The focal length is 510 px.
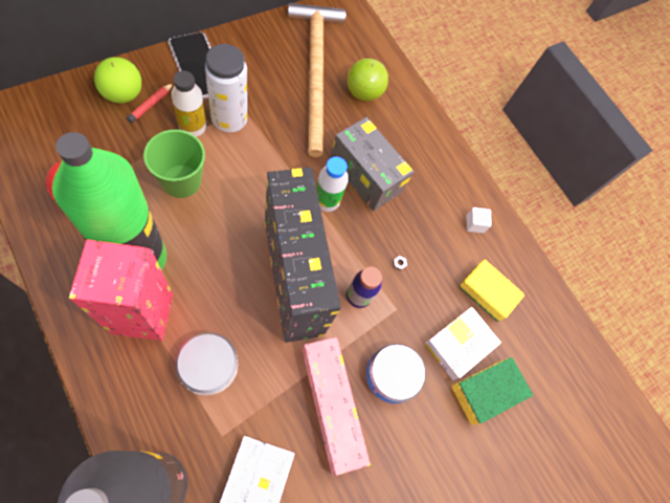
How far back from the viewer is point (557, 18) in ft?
7.49

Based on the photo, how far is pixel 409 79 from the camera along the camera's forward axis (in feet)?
3.29

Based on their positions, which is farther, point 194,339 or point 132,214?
point 194,339

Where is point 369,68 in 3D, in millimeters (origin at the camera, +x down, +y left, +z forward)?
(-324, -60, 910)

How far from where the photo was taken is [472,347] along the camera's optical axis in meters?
0.79

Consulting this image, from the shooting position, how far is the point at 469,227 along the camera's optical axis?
88.8 cm

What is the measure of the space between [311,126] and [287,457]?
1.774 ft

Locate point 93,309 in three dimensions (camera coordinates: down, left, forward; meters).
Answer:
(0.069, 0.287, 0.612)

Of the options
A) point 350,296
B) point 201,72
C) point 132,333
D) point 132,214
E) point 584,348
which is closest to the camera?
point 132,214

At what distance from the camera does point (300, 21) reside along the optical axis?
1.02 meters

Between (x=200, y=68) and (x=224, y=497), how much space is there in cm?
70.8

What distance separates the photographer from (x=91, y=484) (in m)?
0.43

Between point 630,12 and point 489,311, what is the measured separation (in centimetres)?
224.2

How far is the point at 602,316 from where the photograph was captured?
1774 millimetres

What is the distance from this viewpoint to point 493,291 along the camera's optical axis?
82.8cm

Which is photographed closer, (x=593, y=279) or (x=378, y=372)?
(x=378, y=372)

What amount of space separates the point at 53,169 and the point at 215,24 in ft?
1.39
